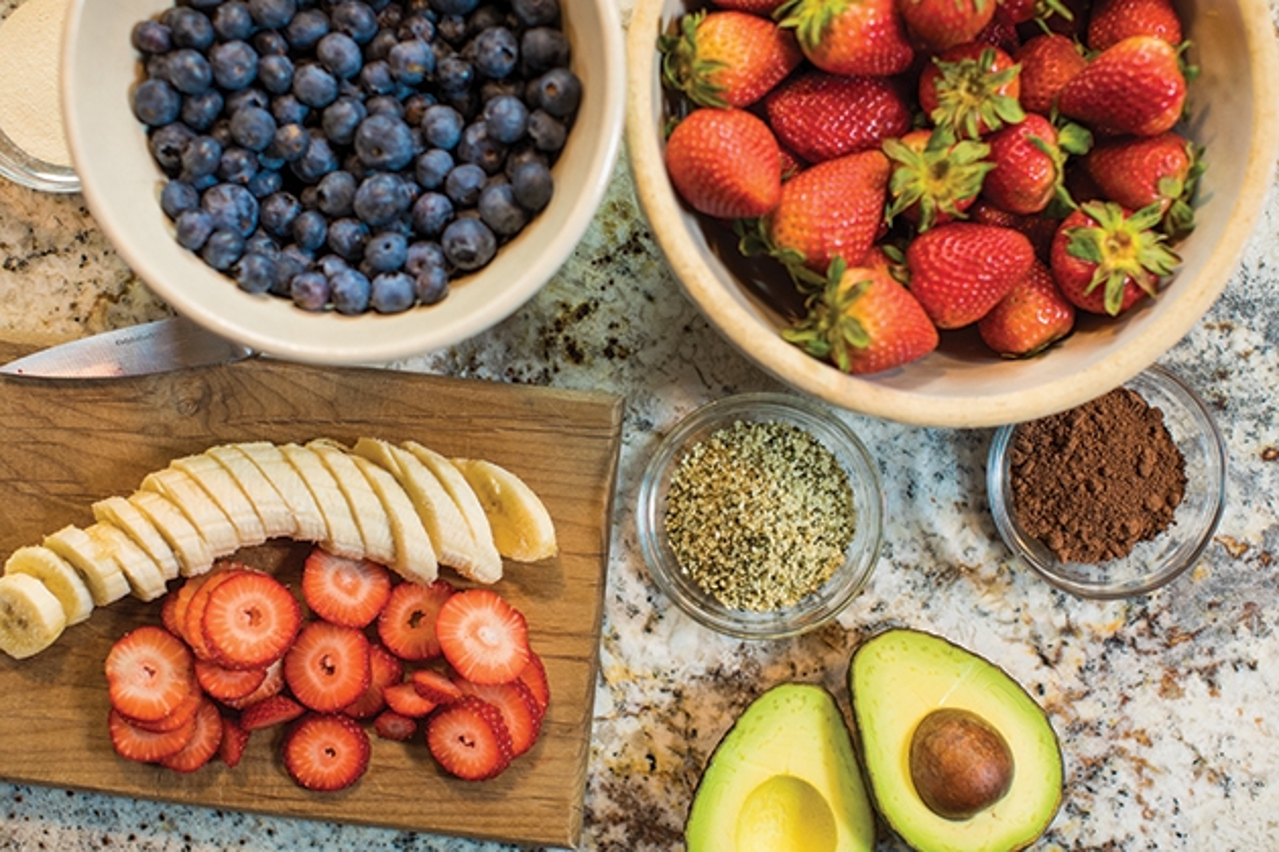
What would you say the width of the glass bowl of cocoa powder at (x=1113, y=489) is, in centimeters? 8.9 cm
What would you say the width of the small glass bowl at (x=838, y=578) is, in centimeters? 9.3 cm
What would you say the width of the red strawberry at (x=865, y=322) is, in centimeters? 3.3 cm
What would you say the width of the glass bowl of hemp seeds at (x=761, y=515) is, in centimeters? 9.3 cm
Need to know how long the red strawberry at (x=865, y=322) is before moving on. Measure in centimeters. 4.8 cm
